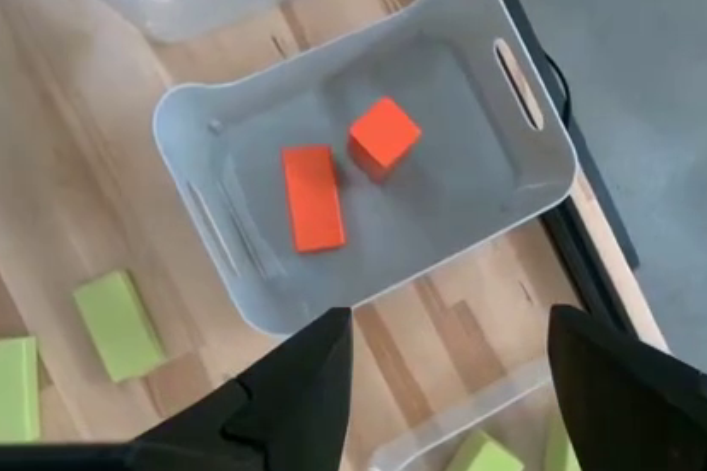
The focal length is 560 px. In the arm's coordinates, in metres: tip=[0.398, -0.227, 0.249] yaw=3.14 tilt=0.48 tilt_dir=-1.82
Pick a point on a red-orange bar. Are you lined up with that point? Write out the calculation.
Red-orange bar: at (313, 197)
Spot straight below the gripper: (373, 303)
Offset right in the image: about -0.039 m
Offset up in the image: about 0.064 m
Image right, in the arm's axes = (cos(yaw), sin(yaw)) = (cos(3.14), sin(3.14)) = (-1.000, 0.002)
Image up, in the arm's axes = (-sin(yaw), cos(yaw)) = (-0.002, -1.000)
Move = offset right * image right + offset up * image up = -0.039 * (-1.000, 0.002) + 0.064 * (-0.002, -1.000) = (0.039, -0.064) m
Target = tip + move = (0.398, -0.227) + (0.039, -0.064) = (0.437, -0.291) m
Distance to move = sqrt(0.039^2 + (-0.064)^2) = 0.075 m
Lined up (within 0.02 m)? 0.075 >= 0.02, so no
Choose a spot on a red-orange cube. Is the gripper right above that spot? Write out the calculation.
Red-orange cube: at (385, 133)
Spot straight below the gripper: (373, 303)
Offset right in the image: about 0.002 m
Offset up in the image: about 0.095 m
Image right, in the arm's axes = (cos(yaw), sin(yaw)) = (cos(3.14), sin(3.14)) = (-1.000, 0.002)
Image up, in the arm's axes = (-sin(yaw), cos(yaw)) = (-0.002, -1.000)
Move = offset right * image right + offset up * image up = 0.002 * (-1.000, 0.002) + 0.095 * (-0.002, -1.000) = (-0.002, -0.095) m
Target = tip + move = (0.398, -0.227) + (-0.002, -0.095) = (0.396, -0.322) m
Distance to move = sqrt((-0.002)^2 + (-0.095)^2) = 0.095 m
Lined up (within 0.02 m)? 0.095 >= 0.02, so no
